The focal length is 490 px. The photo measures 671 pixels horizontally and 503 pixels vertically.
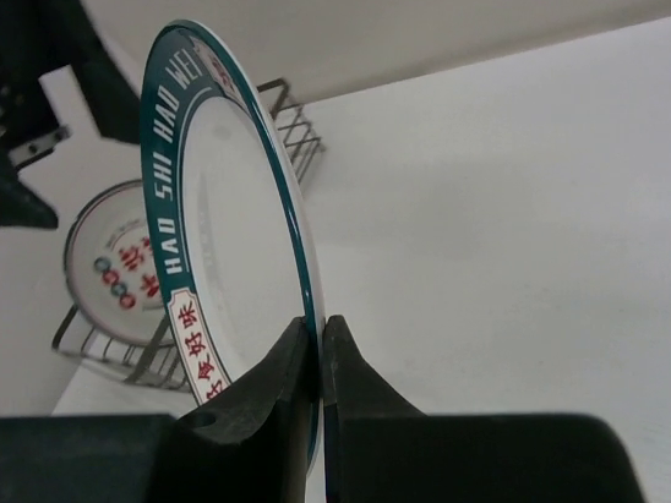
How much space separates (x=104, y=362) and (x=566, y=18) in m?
0.752

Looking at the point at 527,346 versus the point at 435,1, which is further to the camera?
the point at 435,1

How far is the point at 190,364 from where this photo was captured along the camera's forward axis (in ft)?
0.879

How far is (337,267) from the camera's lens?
532 millimetres

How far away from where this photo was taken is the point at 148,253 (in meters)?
0.577

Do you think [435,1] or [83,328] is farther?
[83,328]

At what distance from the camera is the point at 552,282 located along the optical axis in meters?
0.369

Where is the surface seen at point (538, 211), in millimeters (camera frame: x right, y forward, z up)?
(173, 411, 34)

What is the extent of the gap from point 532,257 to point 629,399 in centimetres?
13.2

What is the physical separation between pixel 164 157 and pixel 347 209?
346 mm

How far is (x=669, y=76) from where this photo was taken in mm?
403

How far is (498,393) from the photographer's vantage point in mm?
346

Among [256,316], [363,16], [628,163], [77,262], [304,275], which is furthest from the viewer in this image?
[363,16]

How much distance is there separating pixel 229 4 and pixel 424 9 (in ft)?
0.940

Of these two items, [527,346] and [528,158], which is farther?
[528,158]

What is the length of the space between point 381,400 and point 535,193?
38.7 centimetres

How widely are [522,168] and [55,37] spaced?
38.2 centimetres

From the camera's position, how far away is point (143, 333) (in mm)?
554

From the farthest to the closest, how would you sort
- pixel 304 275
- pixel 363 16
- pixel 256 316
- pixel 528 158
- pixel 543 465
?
pixel 363 16, pixel 528 158, pixel 256 316, pixel 304 275, pixel 543 465

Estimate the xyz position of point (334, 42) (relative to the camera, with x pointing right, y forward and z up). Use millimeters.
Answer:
(-1, 665, 285)

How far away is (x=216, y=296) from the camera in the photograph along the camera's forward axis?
26.2 cm

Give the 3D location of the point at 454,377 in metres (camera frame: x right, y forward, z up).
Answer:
(0.093, 0.375, -0.099)

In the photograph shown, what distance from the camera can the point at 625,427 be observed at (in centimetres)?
28.9
